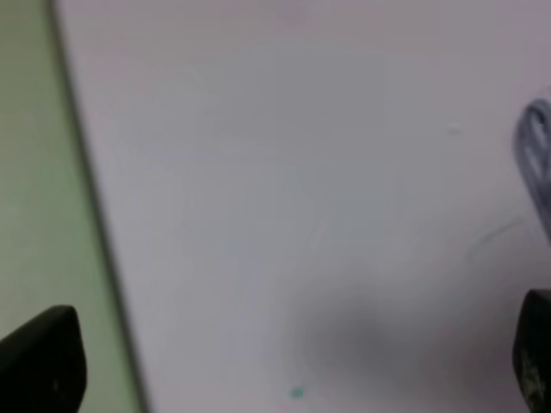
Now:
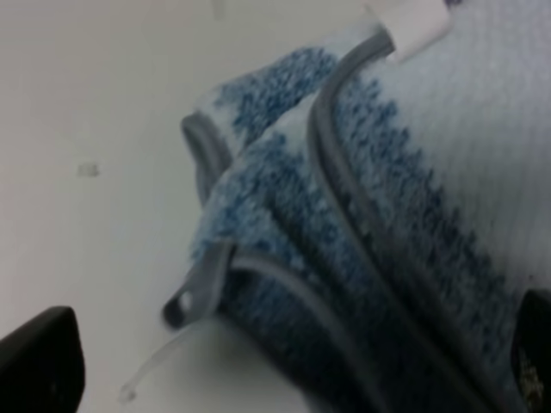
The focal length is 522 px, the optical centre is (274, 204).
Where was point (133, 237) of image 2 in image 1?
[484, 166]
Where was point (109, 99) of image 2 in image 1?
[472, 91]
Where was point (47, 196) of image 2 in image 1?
[440, 138]
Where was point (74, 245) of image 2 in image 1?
[454, 166]
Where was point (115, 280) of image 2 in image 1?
[474, 188]
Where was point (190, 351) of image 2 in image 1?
[511, 236]
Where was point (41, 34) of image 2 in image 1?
[440, 53]
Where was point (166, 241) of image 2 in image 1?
[501, 172]
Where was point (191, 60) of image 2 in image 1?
[517, 73]
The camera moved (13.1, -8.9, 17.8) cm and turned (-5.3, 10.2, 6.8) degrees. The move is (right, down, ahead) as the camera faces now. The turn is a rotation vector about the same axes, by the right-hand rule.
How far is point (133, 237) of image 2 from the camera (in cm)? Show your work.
Match in image 1: (484, 166)
Lens distortion: small
Corrected for the turn = (484, 166) rotated by (5.3, -10.2, -6.8) degrees = (376, 102)
Disparity in x = 376 - 133 = 243 px
Pixels from centre = 376 - 274 = 102 px
Depth = (focal length * move right - pixels from centre * move ahead) / disparity = (522 * 13.1 - 102 * 17.8) / 243 = (6838.2 - 1815.6) / 243 = 5022.6 / 243 = 20.7 cm
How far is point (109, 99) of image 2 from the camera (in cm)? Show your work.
Match in image 1: (472, 91)
Lens distortion: small
Corrected for the turn = (472, 91) rotated by (5.3, -10.2, -6.8) degrees = (358, 29)
Disparity in x = 358 - 109 = 249 px
Pixels from centre = 358 - 274 = 84 px
Depth = (focal length * move right - pixels from centre * move ahead) / disparity = (522 * 13.1 - 84 * 17.8) / 249 = (6838.2 - 1495.2) / 249 = 5343 / 249 = 21.5 cm
